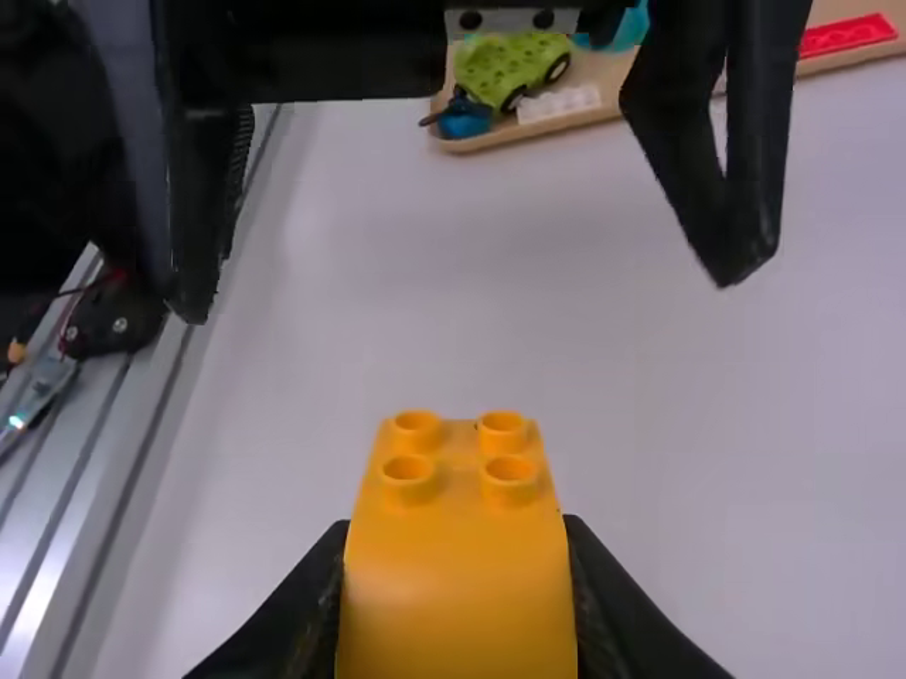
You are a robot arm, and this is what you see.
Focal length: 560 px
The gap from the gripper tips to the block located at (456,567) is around 22 mm.
